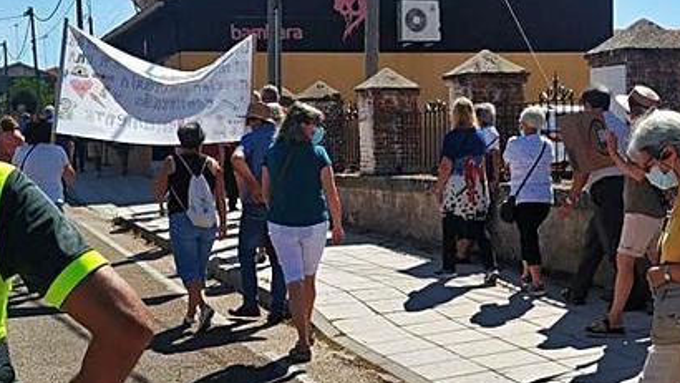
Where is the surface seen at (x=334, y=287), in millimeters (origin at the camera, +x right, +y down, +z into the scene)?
(-54, 940, 11487)

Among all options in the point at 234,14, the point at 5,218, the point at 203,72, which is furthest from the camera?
the point at 234,14

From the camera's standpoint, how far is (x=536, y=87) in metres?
37.1

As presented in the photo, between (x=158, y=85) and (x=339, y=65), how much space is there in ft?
77.1

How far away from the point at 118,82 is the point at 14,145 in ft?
4.29

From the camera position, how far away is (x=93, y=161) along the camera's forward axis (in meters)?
41.6

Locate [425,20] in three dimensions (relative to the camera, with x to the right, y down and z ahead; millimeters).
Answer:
(2656, -5265, 36613)

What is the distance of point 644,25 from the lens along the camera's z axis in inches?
528

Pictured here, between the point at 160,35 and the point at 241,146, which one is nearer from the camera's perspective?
the point at 241,146

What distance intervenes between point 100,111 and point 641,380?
8973 mm

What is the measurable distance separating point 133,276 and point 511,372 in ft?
21.6

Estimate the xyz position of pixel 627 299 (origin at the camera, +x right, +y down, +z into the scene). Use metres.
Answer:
(2.13, 0.80, 8.59)

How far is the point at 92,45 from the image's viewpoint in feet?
42.9

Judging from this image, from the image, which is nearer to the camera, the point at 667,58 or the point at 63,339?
the point at 63,339

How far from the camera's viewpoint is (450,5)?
3703cm

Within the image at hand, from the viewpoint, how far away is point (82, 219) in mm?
21827

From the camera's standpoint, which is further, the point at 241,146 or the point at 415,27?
the point at 415,27

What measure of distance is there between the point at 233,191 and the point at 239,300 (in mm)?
4282

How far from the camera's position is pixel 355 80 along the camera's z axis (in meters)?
36.7

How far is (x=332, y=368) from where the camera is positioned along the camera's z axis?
8.19 meters

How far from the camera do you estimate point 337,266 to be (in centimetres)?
1298

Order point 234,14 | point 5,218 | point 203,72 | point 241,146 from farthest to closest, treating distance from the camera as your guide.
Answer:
1. point 234,14
2. point 203,72
3. point 241,146
4. point 5,218

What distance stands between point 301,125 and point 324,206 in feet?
1.97
